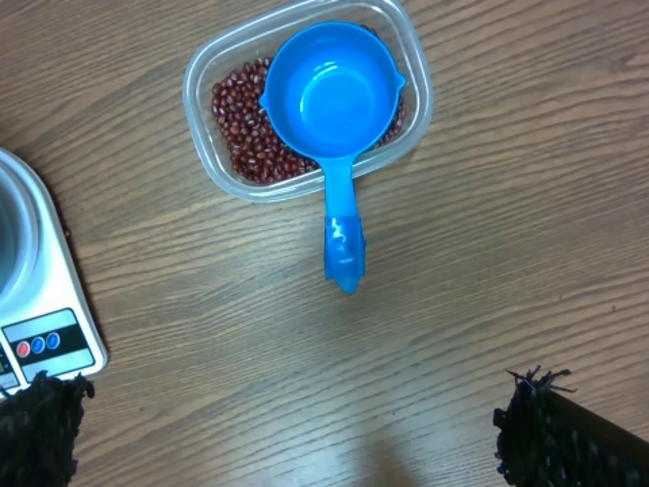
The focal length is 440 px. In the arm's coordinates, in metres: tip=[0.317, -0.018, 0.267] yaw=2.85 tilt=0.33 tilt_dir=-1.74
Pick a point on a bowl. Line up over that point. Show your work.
Bowl: pixel (252, 41)
Going straight down, the gripper lands at: (314, 251)
Gap right in the picture ≈ -0.042 m
Gap up in the picture ≈ 0.149 m
Picture right, in the arm's axes = (cos(yaw), sin(yaw)) = (cos(2.85), sin(2.85)) = (-0.958, 0.287)
Picture up, in the arm's axes = (-sin(yaw), cos(yaw)) = (-0.287, -0.958)
Move = gap right * picture right + gap up * picture up = -0.042 * (-0.958, 0.287) + 0.149 * (-0.287, -0.958) = (-0.003, -0.155) m
Target = tip + move = (0.317, -0.018) + (-0.003, -0.155) = (0.314, -0.173) m
Distance to move = sqrt((-0.003)^2 + (-0.155)^2) = 0.155 m
Lined up to begin with (within 0.02 m)? 0.155 >= 0.02, so no
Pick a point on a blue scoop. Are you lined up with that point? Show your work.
Blue scoop: pixel (335, 81)
Going straight down, the gripper lands at: (314, 251)
Gap right in the picture ≈ 0.015 m
Gap up in the picture ≈ 0.130 m
Picture right, in the arm's axes = (cos(yaw), sin(yaw)) = (cos(2.85), sin(2.85)) = (-0.958, 0.287)
Picture up, in the arm's axes = (-sin(yaw), cos(yaw)) = (-0.287, -0.958)
Move = gap right * picture right + gap up * picture up = 0.015 * (-0.958, 0.287) + 0.130 * (-0.287, -0.958) = (-0.052, -0.120) m
Target = tip + move = (0.317, -0.018) + (-0.052, -0.120) = (0.265, -0.138) m
Distance to move = sqrt((-0.052)^2 + (-0.120)^2) = 0.131 m
Lined up (within 0.02 m)? 0.131 >= 0.02, so no
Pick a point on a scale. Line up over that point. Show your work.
Scale: pixel (35, 336)
Going straight down, the gripper lands at: (314, 251)
Gap right in the picture ≈ -0.237 m
Gap up in the picture ≈ -0.073 m
Picture right, in the arm's axes = (cos(yaw), sin(yaw)) = (cos(2.85), sin(2.85)) = (-0.958, 0.287)
Picture up, in the arm's axes = (-sin(yaw), cos(yaw)) = (-0.287, -0.958)
Move = gap right * picture right + gap up * picture up = -0.237 * (-0.958, 0.287) + (-0.073) * (-0.287, -0.958) = (0.248, 0.002) m
Target = tip + move = (0.317, -0.018) + (0.248, 0.002) = (0.565, -0.016) m
Distance to move = sqrt(0.248^2 + 0.002^2) = 0.248 m
Lined up to begin with (within 0.02 m)? 0.248 >= 0.02, so no
